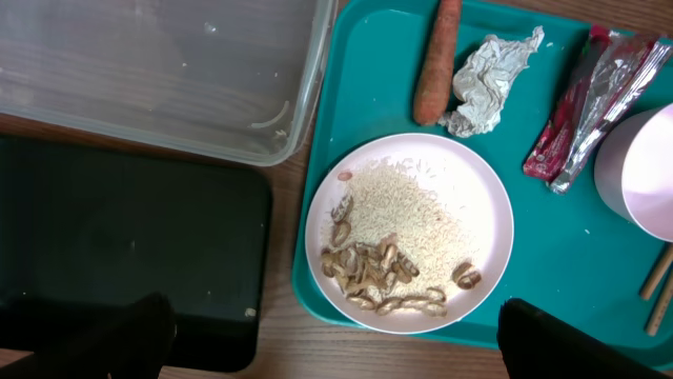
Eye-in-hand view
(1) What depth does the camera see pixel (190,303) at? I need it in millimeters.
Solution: Close to 331 millimeters.
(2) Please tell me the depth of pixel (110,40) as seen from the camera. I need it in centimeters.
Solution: Pixel (110,40) sits about 28.7 centimeters away.
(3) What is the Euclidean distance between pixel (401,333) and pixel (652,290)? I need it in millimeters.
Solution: 254 millimeters
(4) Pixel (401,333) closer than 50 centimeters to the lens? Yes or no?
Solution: Yes.
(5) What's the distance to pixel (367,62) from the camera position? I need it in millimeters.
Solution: Looks like 296 millimeters.
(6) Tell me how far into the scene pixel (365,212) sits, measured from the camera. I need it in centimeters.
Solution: Around 30.9 centimeters.
